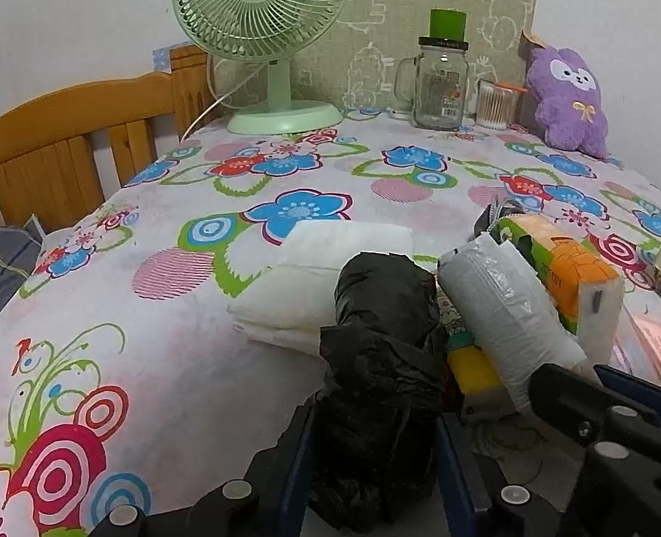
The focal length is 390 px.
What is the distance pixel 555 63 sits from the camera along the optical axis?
0.50 metres

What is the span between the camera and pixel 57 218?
760mm

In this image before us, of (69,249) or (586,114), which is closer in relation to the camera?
(69,249)

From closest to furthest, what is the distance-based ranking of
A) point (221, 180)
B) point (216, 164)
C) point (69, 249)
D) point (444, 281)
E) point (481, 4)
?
1. point (444, 281)
2. point (69, 249)
3. point (221, 180)
4. point (216, 164)
5. point (481, 4)

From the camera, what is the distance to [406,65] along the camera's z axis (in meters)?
0.61

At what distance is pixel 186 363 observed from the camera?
0.559ft

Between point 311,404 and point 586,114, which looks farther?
point 586,114

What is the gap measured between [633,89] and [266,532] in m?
0.90

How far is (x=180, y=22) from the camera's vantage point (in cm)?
39.6

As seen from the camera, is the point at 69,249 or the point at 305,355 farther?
the point at 69,249

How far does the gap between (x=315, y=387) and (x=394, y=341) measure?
2.27 inches

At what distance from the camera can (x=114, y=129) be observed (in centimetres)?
65.5

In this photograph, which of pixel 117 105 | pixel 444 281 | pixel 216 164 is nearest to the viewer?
pixel 444 281

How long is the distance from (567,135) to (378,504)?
1.964 ft

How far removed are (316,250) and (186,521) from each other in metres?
0.15

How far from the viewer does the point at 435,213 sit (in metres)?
0.29

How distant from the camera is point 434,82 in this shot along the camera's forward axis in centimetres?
48.9

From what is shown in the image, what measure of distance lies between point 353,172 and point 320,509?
316 mm

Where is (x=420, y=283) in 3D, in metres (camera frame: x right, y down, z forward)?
(0.033, 0.005, 0.138)

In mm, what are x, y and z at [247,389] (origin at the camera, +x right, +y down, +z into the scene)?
(-36, 51, 157)

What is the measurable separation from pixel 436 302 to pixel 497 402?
4.4cm

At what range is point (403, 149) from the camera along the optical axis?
0.43 m

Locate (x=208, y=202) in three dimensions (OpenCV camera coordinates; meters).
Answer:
(-0.106, -0.059, 0.321)
